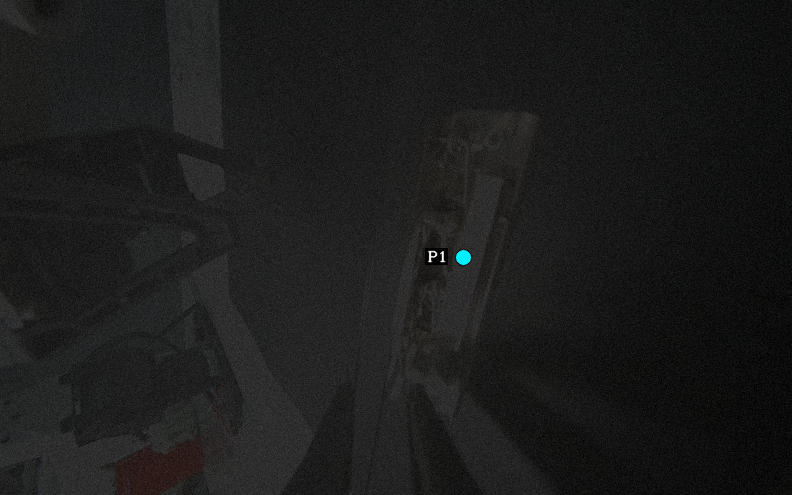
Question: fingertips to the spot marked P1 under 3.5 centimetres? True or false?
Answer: False.

